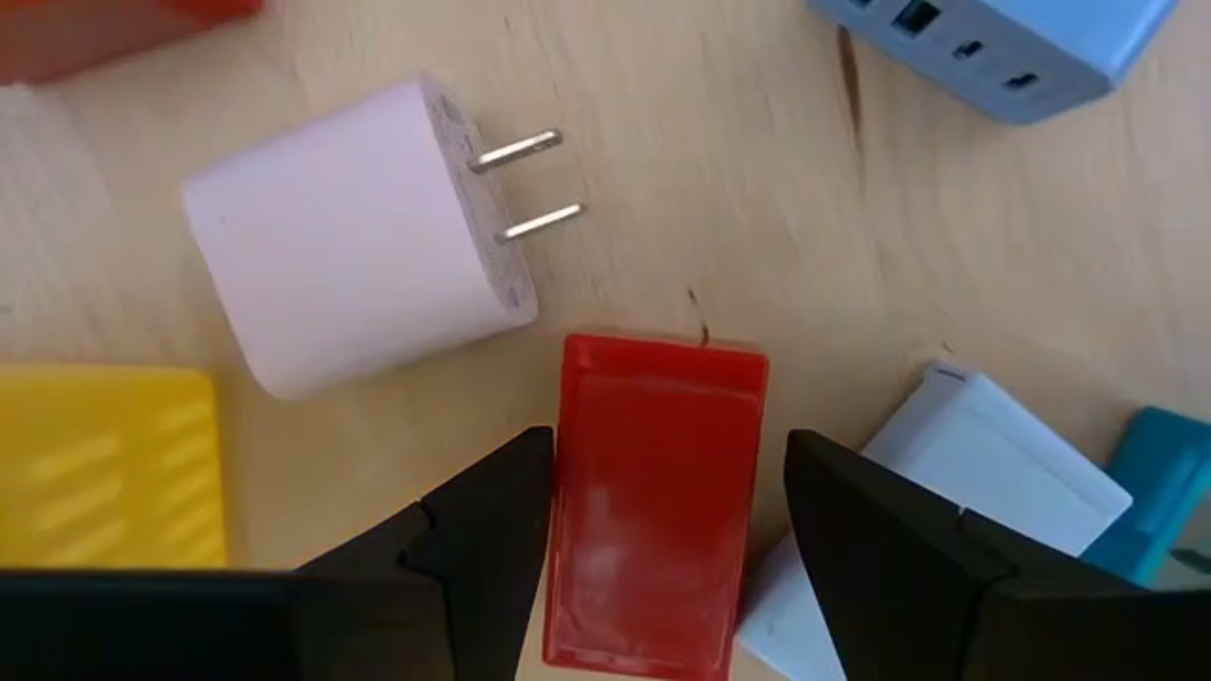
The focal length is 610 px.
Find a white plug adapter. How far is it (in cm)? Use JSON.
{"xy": [358, 231], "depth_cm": 9.6}
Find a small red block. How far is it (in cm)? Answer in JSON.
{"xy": [653, 502], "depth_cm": 10.7}
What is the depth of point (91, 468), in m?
0.096
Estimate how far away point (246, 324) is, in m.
0.098
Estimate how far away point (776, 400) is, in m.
0.121
